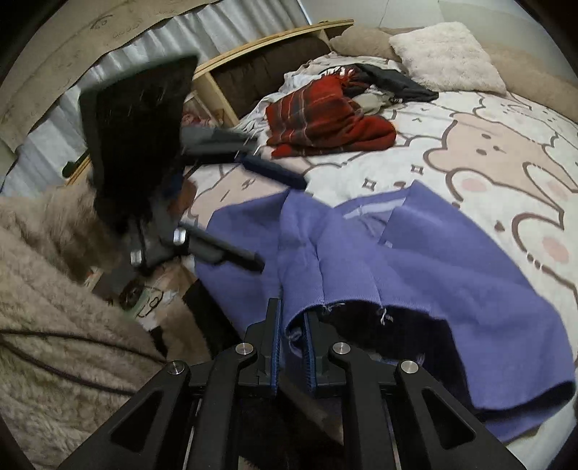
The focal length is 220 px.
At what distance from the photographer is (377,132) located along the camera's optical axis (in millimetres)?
395

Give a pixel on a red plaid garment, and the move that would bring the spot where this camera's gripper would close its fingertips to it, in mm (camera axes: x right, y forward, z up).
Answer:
(325,115), offset (68, 265, 307)

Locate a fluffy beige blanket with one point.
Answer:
[54,307]

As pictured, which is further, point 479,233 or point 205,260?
point 479,233

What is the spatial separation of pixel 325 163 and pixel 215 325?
366mm

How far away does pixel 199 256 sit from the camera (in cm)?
11.1

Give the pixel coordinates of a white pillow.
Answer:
(448,58)

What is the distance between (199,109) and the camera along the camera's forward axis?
0.664 meters

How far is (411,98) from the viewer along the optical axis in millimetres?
489

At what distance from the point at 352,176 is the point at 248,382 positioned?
379 millimetres

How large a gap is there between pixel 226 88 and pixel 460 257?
2.814ft

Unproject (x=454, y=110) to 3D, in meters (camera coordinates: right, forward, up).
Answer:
(0.447, 0.394, 0.377)

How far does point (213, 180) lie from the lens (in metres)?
0.546

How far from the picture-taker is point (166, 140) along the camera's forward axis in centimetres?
13.0

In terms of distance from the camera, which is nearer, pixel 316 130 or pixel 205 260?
pixel 205 260

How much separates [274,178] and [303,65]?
804 millimetres

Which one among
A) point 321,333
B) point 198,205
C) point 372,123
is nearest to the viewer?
point 321,333

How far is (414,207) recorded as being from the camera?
0.837 ft

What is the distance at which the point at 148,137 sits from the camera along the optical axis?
0.114m

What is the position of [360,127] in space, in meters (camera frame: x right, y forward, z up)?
(0.145, 0.402, 0.254)
